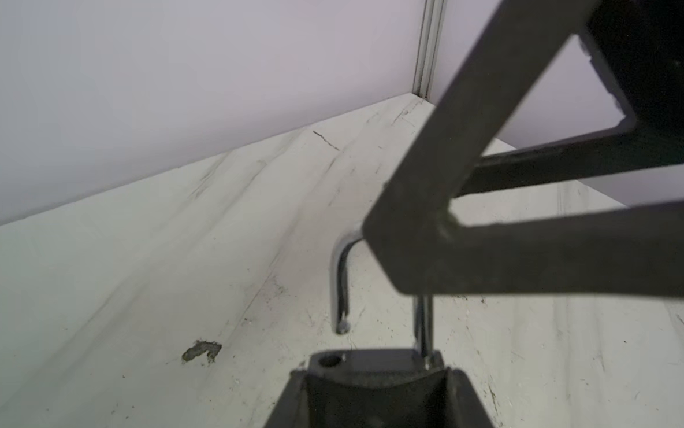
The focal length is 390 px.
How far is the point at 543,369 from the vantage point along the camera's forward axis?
0.367 metres

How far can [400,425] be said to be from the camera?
0.090m

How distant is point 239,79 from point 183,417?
0.424m

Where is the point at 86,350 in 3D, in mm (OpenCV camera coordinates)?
(-216, 107, 373)

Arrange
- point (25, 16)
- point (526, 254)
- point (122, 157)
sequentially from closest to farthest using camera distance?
point (526, 254)
point (25, 16)
point (122, 157)

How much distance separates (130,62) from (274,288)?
1.032 feet

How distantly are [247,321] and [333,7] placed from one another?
0.479 m

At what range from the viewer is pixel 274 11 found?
566 millimetres

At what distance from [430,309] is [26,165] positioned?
21.58 inches

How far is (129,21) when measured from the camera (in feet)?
1.528

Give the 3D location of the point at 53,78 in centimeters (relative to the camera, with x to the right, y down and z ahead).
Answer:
(-31.5, -14.2, 45.3)

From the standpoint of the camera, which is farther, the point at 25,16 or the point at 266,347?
the point at 25,16

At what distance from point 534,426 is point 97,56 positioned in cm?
57.3

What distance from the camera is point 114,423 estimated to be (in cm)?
33.0

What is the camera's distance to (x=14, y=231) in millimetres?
469

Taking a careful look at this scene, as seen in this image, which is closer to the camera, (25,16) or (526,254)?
(526,254)

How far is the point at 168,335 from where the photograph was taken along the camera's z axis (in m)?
0.385

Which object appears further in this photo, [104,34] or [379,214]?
[104,34]

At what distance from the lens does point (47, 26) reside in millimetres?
426

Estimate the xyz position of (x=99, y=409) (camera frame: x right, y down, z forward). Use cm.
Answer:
(-18.4, 13.8, 33.8)

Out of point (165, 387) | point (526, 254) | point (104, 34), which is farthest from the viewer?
point (104, 34)

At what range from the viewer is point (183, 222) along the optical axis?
493 millimetres

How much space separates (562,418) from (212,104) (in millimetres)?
551
